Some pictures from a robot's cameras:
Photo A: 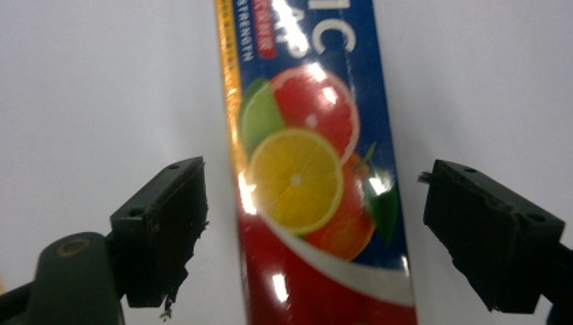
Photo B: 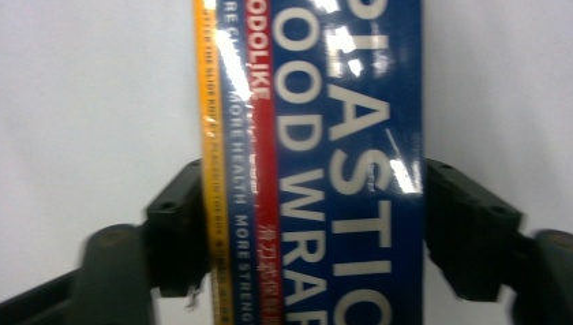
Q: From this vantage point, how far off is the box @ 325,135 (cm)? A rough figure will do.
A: 6
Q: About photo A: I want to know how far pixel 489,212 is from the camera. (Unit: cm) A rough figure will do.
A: 7
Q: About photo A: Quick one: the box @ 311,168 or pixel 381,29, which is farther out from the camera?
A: pixel 381,29
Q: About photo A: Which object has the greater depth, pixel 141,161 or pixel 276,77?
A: pixel 141,161
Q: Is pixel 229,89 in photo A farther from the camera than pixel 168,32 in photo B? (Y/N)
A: N
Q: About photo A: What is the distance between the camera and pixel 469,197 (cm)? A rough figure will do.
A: 8
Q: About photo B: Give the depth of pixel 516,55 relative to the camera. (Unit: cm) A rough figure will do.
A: 12
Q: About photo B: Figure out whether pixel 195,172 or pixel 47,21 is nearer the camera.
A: pixel 195,172
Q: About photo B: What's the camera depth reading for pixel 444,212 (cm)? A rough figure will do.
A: 8
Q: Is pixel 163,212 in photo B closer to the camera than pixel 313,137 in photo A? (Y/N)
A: Y
